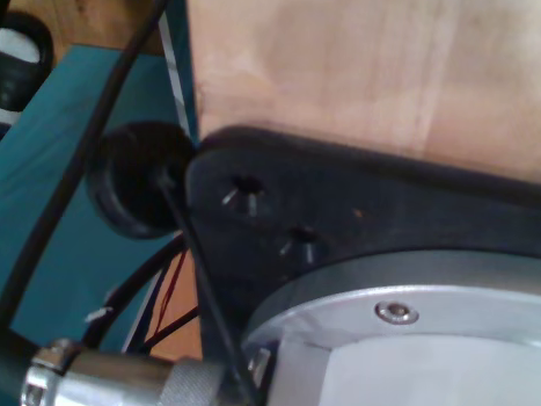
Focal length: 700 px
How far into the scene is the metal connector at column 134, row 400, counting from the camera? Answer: 15.1 centimeters.
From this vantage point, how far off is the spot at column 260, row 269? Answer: 15.4 centimeters.
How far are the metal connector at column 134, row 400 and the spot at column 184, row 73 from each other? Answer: 93.0 centimeters.
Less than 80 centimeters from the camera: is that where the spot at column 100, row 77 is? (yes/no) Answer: No.
